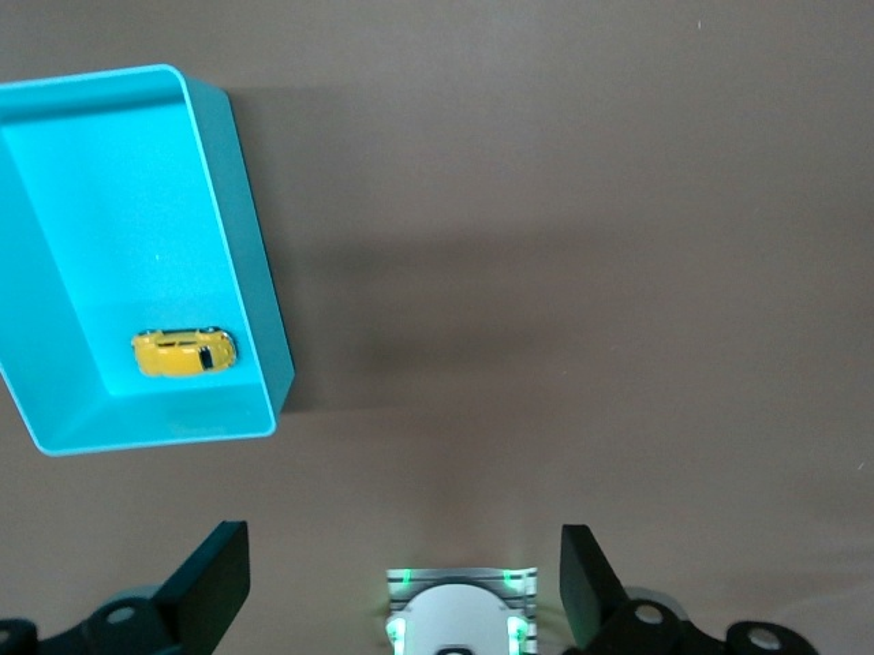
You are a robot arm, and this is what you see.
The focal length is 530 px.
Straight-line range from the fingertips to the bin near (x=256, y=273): 38.7 cm.
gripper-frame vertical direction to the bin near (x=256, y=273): Up.
